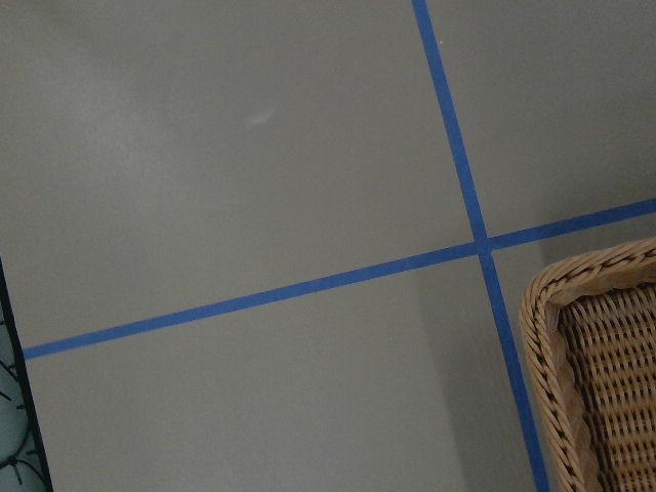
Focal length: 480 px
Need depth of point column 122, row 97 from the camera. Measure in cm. 39.8
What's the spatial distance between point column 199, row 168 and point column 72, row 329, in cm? 17.6
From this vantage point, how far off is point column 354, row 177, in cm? 37.0
